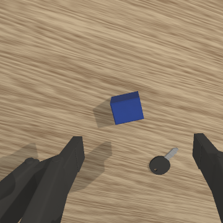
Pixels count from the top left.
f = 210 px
fingers to the block forward along the gripper's axis: 2.4 inches
fingertip offset to the key: right by 1.2 inches / down by 2.9 inches / forward by 3.5 inches
gripper aim correction toward the block: left by 0.4 inches / up by 0.3 inches
